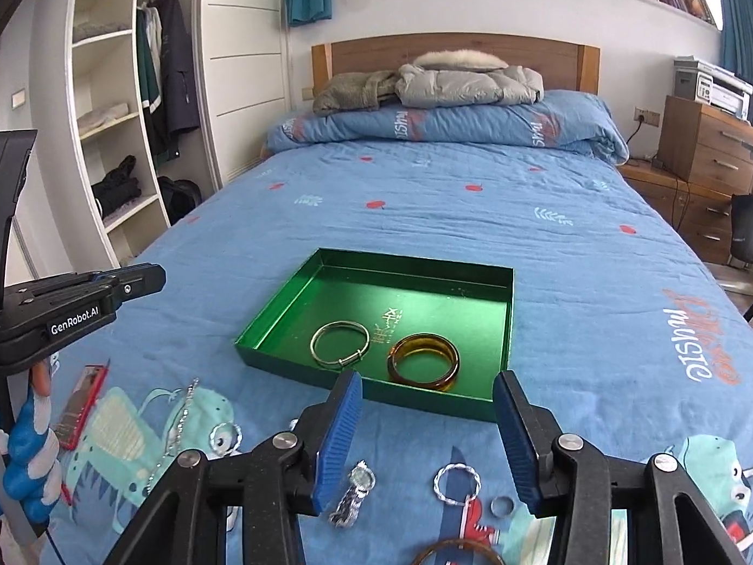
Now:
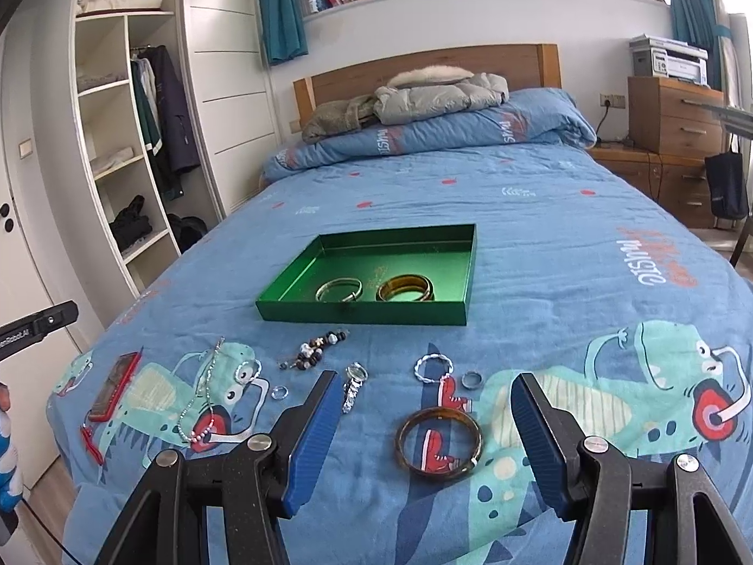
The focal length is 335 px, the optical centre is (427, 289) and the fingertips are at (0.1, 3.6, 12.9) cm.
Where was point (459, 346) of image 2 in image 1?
[489, 454]
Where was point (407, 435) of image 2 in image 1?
out of view
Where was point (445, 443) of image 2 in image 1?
out of view
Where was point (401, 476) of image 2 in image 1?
out of view
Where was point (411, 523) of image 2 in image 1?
out of view
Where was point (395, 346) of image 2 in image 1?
[411, 444]
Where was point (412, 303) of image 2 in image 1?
[435, 393]
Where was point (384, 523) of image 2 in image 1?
out of view
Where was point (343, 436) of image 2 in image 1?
[346, 556]
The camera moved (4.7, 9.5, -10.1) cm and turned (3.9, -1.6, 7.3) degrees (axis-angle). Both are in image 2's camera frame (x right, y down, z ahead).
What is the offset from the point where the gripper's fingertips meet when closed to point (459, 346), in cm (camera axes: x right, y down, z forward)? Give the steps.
Same point in image 1: (489, 454)
Lens distortion: too large to triangulate
Estimated depth ≈ 35.9 cm
Right of the camera = (x − centre x) × depth ÷ focal length = (459 − 427) × 35.9 ÷ 335 = 3.4 cm
Down from the camera = (y − centre y) × depth ÷ focal length = (346 − 289) × 35.9 ÷ 335 = 6.1 cm
From the fingertips = (right, down, depth) − fingertips = (3.4, 6.1, 35.9) − (0.1, 3.6, 12.9) = (3.3, 2.5, 23.0) cm
Would closing now pinch that exact spot? no
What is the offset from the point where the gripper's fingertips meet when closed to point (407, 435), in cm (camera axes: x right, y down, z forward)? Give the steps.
Same point in image 1: out of view, so can't triangulate
Estimated depth ≈ 27.8 cm
Right of the camera ≈ -1.8 cm
Down from the camera ≈ 13.0 cm
From the fingertips = (right, down, depth) − fingertips = (-1.8, 13.0, 27.8) − (0.1, 3.6, 12.9) = (-1.9, 9.4, 14.9) cm
Would closing now pinch that exact spot? no
